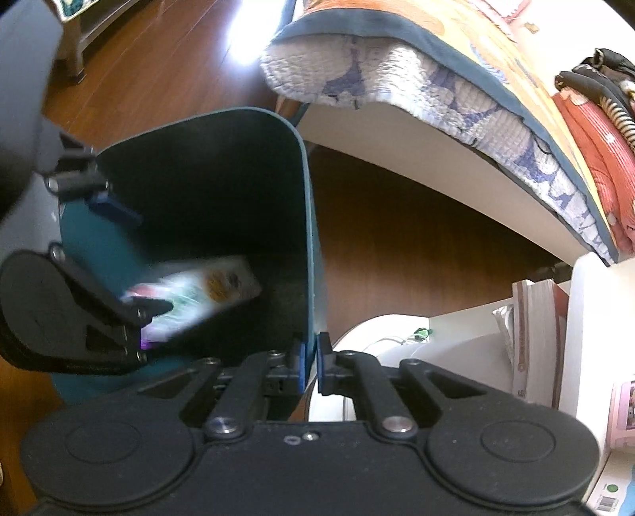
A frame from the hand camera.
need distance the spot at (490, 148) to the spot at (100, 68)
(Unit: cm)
85 centimetres.

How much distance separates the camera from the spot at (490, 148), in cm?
35 centimetres.

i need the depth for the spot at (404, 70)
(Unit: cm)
25 centimetres.

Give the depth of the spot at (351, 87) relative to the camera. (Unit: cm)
30 centimetres.

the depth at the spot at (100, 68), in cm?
46 centimetres.

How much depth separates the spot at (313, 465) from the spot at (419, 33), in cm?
19 centimetres.

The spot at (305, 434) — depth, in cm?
5 centimetres.

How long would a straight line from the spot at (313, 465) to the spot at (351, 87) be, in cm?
36 centimetres.

